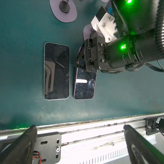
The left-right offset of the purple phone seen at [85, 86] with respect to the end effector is two centimetres to the right.
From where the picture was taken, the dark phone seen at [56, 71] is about twenty-six centimetres away.
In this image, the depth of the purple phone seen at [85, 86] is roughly thirty centimetres.
